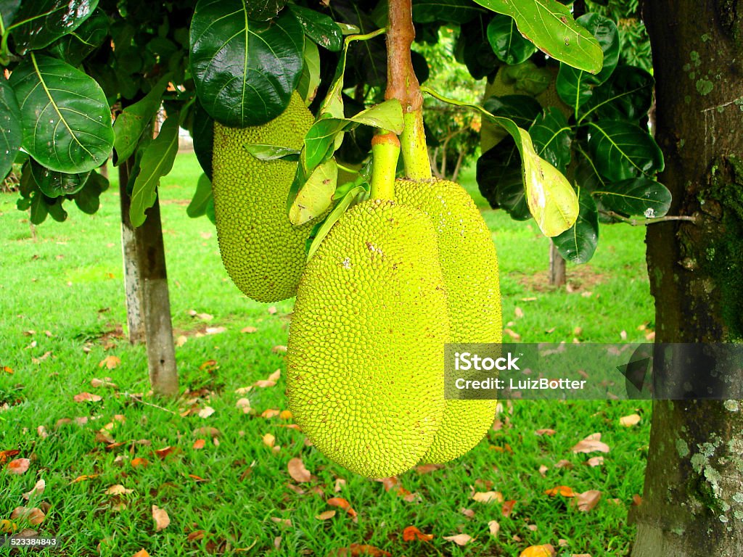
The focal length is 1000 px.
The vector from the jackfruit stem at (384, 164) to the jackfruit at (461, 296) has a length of 0.20 meters.
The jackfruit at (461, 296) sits 1.33 meters from the camera.
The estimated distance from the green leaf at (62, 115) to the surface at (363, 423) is 0.52 meters.
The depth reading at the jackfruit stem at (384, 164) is 1.29 meters.
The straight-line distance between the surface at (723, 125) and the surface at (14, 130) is 1.11 meters.
